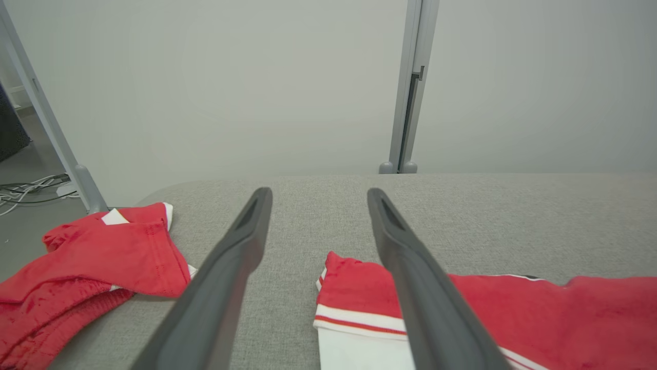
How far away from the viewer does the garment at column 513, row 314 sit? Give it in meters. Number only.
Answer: 0.179
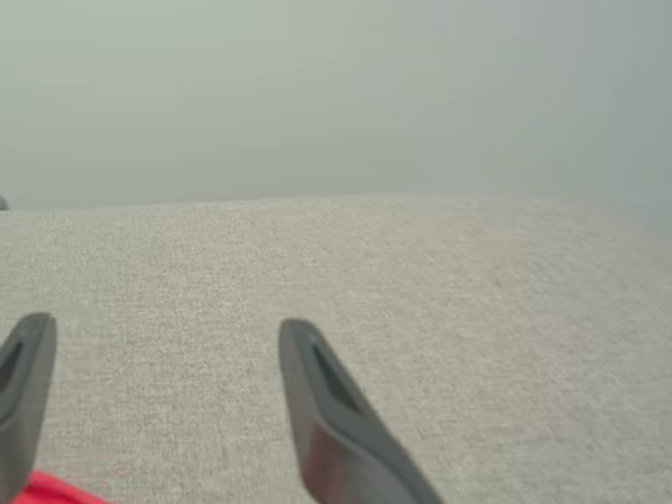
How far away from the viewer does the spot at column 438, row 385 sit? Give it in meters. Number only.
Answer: 0.244
